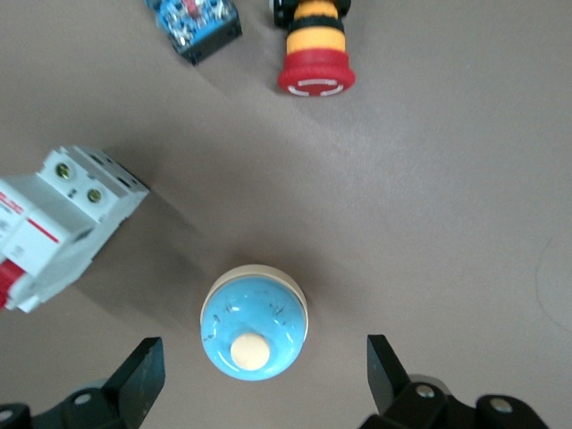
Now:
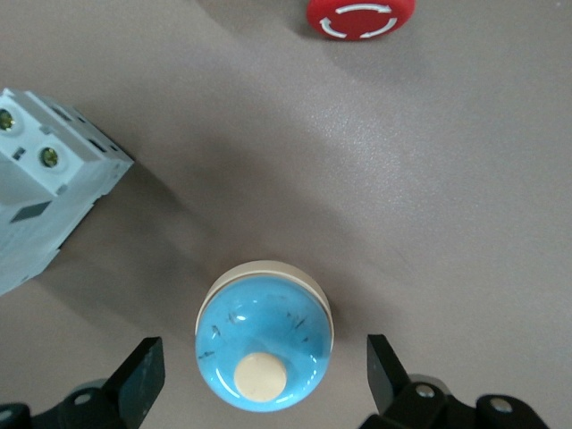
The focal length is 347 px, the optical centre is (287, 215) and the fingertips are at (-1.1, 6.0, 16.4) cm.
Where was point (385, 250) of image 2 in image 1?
[347, 254]
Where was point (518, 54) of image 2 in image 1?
[442, 103]
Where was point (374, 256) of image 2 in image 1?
[339, 259]
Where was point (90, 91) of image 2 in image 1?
[115, 138]
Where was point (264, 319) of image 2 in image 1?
[252, 309]
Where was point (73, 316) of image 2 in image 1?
[103, 313]
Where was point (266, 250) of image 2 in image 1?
[254, 256]
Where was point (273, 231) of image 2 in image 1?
[259, 242]
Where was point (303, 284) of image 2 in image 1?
[282, 282]
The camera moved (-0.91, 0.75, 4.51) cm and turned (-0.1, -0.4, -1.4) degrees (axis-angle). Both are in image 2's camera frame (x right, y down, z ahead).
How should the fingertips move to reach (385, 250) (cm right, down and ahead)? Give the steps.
Match in image 1: (347, 254)
Lens distortion: small
With the camera's turn undone = (347, 254) rotated by (0.1, 0.4, 1.4) degrees = (349, 255)
Disparity in x = 349 - 385 = -36 px
Pixels from centre = 349 - 287 = 62 px
Depth = (focal length * move right - pixels from centre * move ahead) / disparity = (347 * (-0.91) - 62 * 4.51) / (-36) = (-315.77 - 279.62) / (-36) = -595.39 / (-36) = 16.5 cm
Right of the camera = (x - centre x) * depth / focal length = (385 - 287) * 16.5 / 347 = 4.7 cm
Down from the camera = (y - centre y) * depth / focal length = (250 - 215) * 16.5 / 347 = 1.7 cm
Offset = (right, down, depth) - fingertips = (4.7, 1.7, 16.5) - (-1.1, 6.0, 16.4) = (5.8, -4.3, 0.1) cm
If I closed now, would that point be between the fingertips? no
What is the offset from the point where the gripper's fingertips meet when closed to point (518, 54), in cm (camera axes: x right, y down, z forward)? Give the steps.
Match in image 1: (442, 103)
Lens distortion: small
With the camera's turn undone = (442, 103) rotated by (0.1, 0.4, 1.4) degrees = (448, 106)
Disparity in x = 448 - 518 = -70 px
Pixels from centre = 448 - 287 = 161 px
Depth = (focal length * move right - pixels from centre * move ahead) / disparity = (347 * (-0.91) - 161 * 4.51) / (-70) = (-315.77 - 726.11) / (-70) = -1041.88 / (-70) = 14.9 cm
Right of the camera = (x - centre x) * depth / focal length = (518 - 287) * 14.9 / 347 = 9.9 cm
Down from the camera = (y - centre y) * depth / focal length = (54 - 215) * 14.9 / 347 = -6.9 cm
Offset = (right, down, depth) - fingertips = (9.9, -6.9, 14.9) - (-1.1, 6.0, 16.4) = (11.0, -12.9, -1.5) cm
If I closed now, would that point be between the fingertips? no
